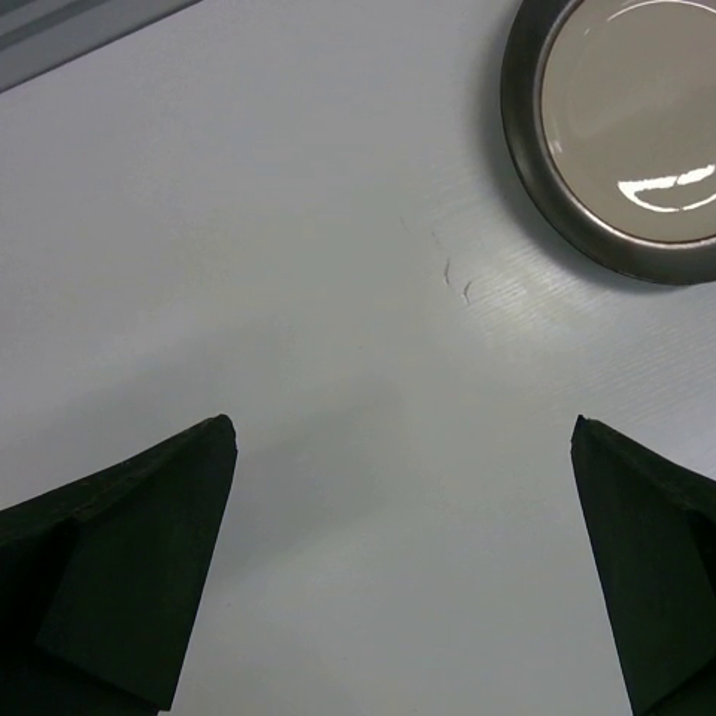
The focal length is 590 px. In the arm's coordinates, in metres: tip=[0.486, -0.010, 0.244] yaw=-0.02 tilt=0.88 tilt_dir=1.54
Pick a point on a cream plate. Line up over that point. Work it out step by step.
Cream plate: pixel (676, 112)
Going straight down, the gripper lands at: (410, 391)
Offset right in the image ≈ 0.170 m
Offset up in the image ≈ 0.174 m
Image right, in the arm's axes = (cos(yaw), sin(yaw)) = (cos(-0.02), sin(-0.02)) = (1.000, -0.020)
Image up, in the arm's axes = (-sin(yaw), cos(yaw)) = (0.020, 1.000)
Move = offset right * image right + offset up * image up = 0.170 * (1.000, -0.020) + 0.174 * (0.020, 1.000) = (0.173, 0.171) m
Goal = tip + move = (0.486, -0.010) + (0.173, 0.171) = (0.659, 0.161) m
Distance to move = sqrt(0.173^2 + 0.171^2) = 0.243 m
Lined up to begin with (within 0.02 m)? 0.243 >= 0.02, so no
